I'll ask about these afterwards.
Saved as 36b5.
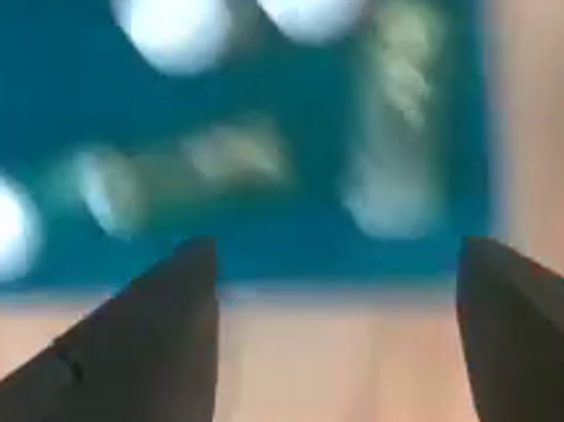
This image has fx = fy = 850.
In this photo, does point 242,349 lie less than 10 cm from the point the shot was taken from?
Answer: No.
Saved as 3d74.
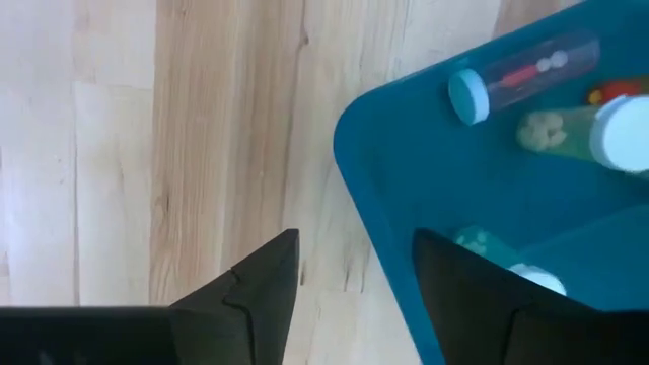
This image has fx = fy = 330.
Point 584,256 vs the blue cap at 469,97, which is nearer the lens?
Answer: The blue cap at 469,97.
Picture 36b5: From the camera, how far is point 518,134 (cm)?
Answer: 26.0 cm.
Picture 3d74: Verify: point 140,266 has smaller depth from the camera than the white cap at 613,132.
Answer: No.
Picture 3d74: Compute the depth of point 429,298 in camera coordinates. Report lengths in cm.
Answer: 9.3 cm.
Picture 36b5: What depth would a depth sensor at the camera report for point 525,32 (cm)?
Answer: 25.2 cm.
